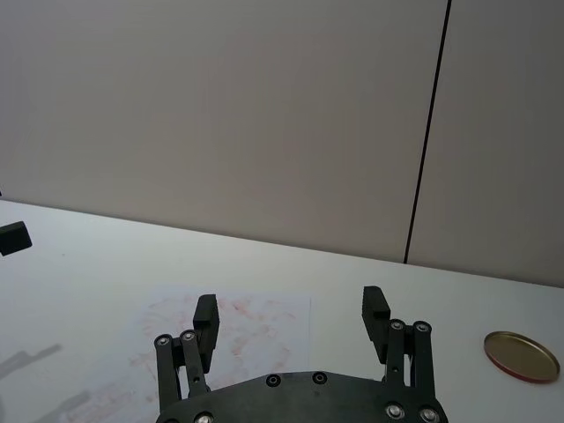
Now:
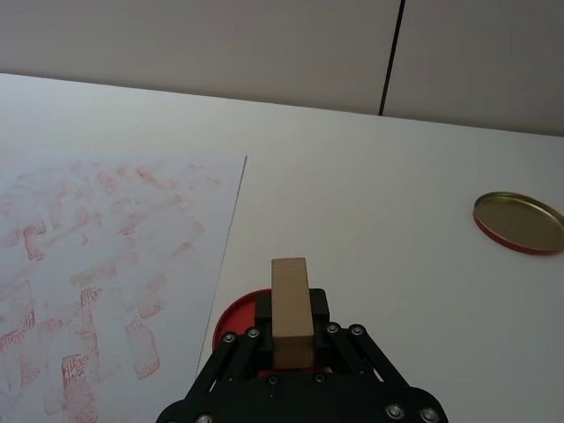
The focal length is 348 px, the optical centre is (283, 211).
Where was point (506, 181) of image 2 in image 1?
[506, 322]
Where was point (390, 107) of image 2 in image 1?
[413, 255]
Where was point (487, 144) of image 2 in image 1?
[489, 290]
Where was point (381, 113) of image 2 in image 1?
[405, 261]
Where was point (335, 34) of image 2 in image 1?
[368, 205]
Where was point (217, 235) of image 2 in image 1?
[299, 358]
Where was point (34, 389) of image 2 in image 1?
out of view
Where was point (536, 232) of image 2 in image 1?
[532, 364]
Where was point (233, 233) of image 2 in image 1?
[311, 356]
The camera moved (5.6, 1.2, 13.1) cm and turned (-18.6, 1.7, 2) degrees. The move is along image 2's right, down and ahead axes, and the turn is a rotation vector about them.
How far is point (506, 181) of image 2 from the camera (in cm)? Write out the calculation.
In image 1: (506, 322)
Lens distortion: small
Without the rotation = (506, 322) rotated by (18.6, -1.7, -2) degrees = (484, 198)
Shift in x = 484 - 506 = -22 px
Pixels from centre = 484 - 283 = 201 px
Depth = (focal length · move right - pixels from centre · move ahead) / shift = (348 · 5.6 - 201 · 13.1) / (-22) = (1948.8 - 2633.1) / (-22) = -684.3 / (-22) = 31.1 cm
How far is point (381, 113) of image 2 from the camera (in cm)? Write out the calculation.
In image 1: (405, 261)
Lens distortion: small
Without the rotation = (405, 261) rotated by (18.6, -1.7, -2) degrees = (394, 143)
Shift in y = 143 - 113 = 30 px
Pixels from centre = 143 - 211 = -68 px
Depth = (focal length · move down - pixels from centre · move ahead) / shift = (348 · 1.2 - (-68) · 13.1) / 30 = (417.6 - (-890.8)) / 30 = 1308.4 / 30 = 43.6 cm
